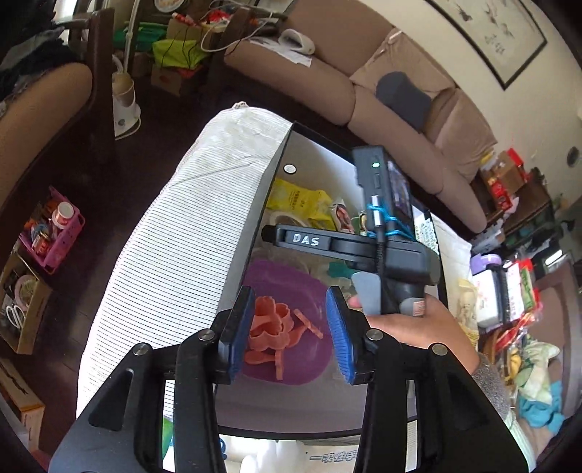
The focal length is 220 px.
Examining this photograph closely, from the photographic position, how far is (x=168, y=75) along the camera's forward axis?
32.40 inches

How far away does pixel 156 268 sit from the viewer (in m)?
0.224

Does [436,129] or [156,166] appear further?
[436,129]

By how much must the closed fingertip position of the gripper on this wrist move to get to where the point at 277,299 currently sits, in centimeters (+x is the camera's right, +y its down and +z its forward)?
(-1.2, 3.6, 10.7)

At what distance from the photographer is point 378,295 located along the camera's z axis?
15.9 centimetres

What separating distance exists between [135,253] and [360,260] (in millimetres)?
240

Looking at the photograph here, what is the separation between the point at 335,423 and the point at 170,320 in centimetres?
24.9

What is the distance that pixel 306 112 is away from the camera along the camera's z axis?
2.805 feet

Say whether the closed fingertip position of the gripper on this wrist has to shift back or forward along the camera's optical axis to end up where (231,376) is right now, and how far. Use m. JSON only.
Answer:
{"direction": "back", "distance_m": 0.062}

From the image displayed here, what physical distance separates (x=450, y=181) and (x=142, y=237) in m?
1.408

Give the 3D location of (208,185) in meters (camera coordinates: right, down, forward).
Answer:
(-0.117, -0.072, 0.305)

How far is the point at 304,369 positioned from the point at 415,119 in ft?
4.515

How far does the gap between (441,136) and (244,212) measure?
1.585 metres

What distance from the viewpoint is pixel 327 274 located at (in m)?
0.295

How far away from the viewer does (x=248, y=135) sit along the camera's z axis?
388 mm

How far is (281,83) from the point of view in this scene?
75.9 cm

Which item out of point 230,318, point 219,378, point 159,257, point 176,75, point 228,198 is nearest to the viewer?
point 219,378

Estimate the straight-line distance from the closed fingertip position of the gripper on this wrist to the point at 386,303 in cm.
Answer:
8.3

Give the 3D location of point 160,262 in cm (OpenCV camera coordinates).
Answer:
(-15.0, 3.3, 22.9)

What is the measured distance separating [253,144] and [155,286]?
0.290 meters

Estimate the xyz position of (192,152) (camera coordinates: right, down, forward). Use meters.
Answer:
(-0.164, -0.140, 0.340)

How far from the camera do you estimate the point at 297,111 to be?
2.820 ft

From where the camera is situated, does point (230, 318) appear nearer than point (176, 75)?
Yes

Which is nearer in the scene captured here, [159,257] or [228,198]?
[159,257]

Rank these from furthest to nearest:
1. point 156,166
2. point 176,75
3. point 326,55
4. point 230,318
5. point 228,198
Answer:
point 326,55 → point 176,75 → point 156,166 → point 228,198 → point 230,318

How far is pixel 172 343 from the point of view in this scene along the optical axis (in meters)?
0.195

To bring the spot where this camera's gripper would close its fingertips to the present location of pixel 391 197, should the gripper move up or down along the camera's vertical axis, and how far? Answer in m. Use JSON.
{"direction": "up", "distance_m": 0.064}
